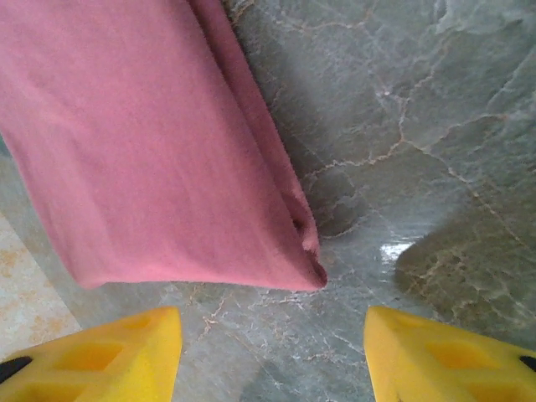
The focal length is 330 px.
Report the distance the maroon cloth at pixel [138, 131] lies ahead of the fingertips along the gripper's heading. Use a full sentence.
Only counting the approach direction, the maroon cloth is forward of the fingertip plane by 45 mm.
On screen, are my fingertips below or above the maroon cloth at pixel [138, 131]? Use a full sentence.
In the picture, the fingertips are below the maroon cloth at pixel [138, 131].
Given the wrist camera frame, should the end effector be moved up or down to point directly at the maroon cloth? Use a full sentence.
The gripper, to aim squarely at the maroon cloth, must move in the image up.
